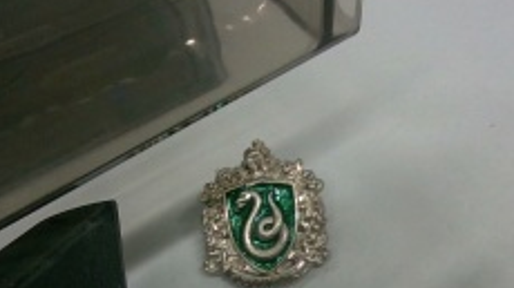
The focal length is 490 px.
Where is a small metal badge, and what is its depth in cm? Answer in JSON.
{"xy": [264, 215], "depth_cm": 13.0}
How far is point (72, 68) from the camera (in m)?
0.132
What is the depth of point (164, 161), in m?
0.152
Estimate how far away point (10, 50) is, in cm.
11.9
